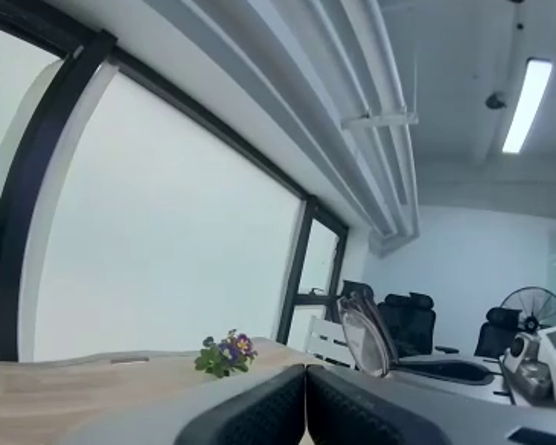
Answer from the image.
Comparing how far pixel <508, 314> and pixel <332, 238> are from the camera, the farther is pixel <332, 238>.
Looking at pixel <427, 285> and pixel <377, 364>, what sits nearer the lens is pixel <377, 364>.
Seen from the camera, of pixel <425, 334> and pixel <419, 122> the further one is pixel <419, 122>.
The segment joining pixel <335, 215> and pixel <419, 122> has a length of 177 cm.
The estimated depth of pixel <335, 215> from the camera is 233 cm.
